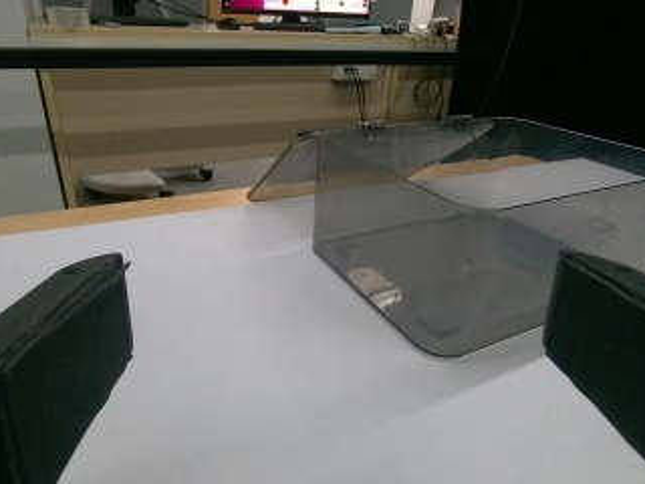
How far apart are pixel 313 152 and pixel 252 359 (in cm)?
18.9

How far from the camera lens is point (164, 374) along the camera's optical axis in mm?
234

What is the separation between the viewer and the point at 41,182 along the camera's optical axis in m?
1.206

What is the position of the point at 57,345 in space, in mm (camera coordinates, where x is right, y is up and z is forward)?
(-40, -16, 63)

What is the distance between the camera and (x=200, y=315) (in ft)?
0.927

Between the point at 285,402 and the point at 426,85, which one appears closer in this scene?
the point at 285,402

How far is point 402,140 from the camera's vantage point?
1.268 feet

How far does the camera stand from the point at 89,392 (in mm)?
73

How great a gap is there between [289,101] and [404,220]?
1.339m

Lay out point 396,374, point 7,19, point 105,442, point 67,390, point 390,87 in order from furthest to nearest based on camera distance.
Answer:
point 390,87
point 7,19
point 396,374
point 105,442
point 67,390

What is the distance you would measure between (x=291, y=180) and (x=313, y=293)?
14.8cm

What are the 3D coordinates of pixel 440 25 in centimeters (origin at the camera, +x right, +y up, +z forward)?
(46.0, 85.2, 175.0)

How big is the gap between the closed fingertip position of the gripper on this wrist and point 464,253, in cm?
13.8

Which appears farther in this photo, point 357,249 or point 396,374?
point 357,249

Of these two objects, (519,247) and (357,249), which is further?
(357,249)

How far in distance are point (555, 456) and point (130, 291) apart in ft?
0.878

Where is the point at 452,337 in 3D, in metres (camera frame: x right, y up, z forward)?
(0.075, -0.055, 0.259)

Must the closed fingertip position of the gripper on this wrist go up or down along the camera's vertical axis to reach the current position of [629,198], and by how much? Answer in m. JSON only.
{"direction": "up", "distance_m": 0.034}

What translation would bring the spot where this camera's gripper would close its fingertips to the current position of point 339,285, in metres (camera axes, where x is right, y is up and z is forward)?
(0.011, -0.025, 0.213)

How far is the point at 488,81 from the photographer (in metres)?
1.461

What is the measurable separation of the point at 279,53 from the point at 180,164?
54.1cm

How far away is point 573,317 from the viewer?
0.087 metres

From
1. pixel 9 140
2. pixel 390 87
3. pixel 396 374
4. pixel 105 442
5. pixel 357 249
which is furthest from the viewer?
pixel 390 87

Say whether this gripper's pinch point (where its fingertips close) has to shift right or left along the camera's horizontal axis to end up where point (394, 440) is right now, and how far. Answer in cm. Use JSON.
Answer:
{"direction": "right", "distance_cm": 3.3}

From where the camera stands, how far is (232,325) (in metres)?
0.276

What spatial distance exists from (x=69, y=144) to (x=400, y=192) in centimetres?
128.6

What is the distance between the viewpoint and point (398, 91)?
168.3 cm
